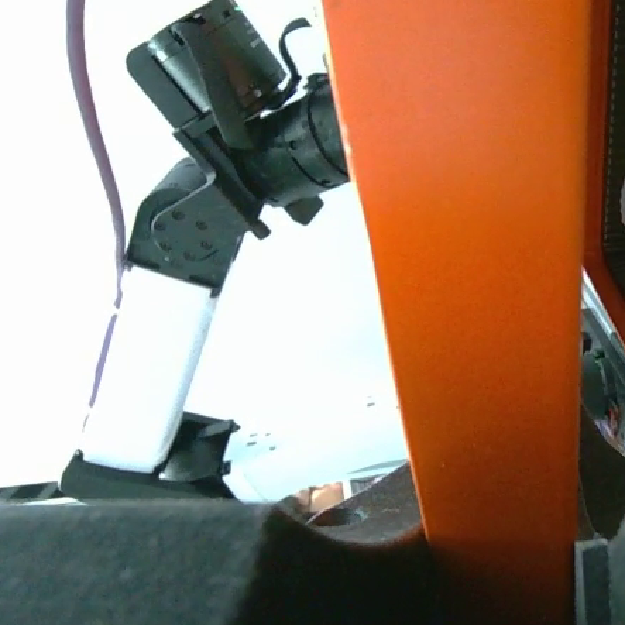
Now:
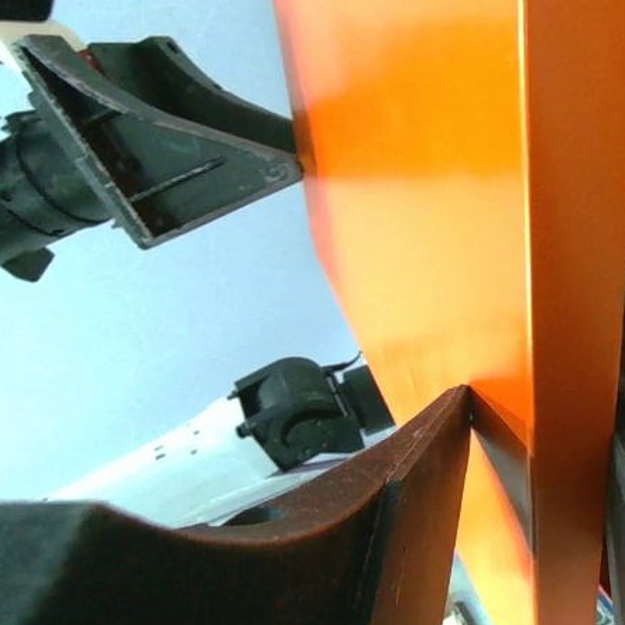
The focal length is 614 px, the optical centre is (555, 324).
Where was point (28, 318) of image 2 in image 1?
[283, 242]
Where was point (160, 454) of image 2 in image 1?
[370, 404]
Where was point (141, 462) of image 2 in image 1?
[354, 406]
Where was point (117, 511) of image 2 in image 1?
on the gripper
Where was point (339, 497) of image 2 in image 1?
on the gripper
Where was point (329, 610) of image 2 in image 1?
on the gripper
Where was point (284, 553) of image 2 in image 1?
on the gripper
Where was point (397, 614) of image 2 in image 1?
on the gripper
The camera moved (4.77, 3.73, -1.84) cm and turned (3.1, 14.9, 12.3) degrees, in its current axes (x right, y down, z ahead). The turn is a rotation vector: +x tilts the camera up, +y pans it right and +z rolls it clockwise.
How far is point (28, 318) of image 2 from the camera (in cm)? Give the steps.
Match in image 1: (283, 242)
Lens distortion: too large to triangulate
Depth ≈ 65.3 cm
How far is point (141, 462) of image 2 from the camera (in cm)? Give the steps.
Match in image 1: (354, 406)
Lens distortion: small
Without the rotation = (354, 406) rotated by (-3.1, -14.9, -12.3) degrees = (184, 519)
Parallax in y = 519 - 462 = 57 px
Pixels from centre = 519 - 324 = 195 px
Depth = (focal length · move down - pixels from centre · move ahead) / parallax = (614 · 3.73 - 195 · (-1.84)) / 57 = (2290.22 - (-358.8)) / 57 = 2649.02 / 57 = 46.5 cm
